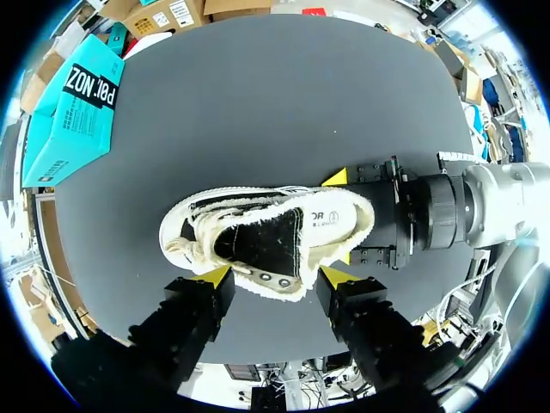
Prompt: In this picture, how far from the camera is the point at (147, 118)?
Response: About 21.9cm

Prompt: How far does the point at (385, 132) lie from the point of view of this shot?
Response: About 23.5cm

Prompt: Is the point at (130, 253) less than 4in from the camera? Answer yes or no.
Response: No

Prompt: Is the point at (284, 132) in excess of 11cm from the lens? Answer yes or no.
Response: Yes

